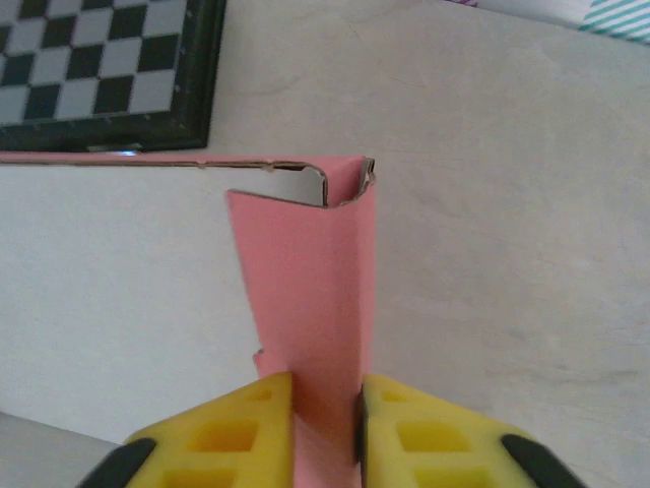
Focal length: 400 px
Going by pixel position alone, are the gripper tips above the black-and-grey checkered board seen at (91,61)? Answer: Nope.
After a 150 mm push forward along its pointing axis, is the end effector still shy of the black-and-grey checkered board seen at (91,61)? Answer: Yep.
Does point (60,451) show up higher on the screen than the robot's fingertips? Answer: Nope.
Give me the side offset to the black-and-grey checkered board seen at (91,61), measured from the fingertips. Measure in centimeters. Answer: Left 22.2 cm.
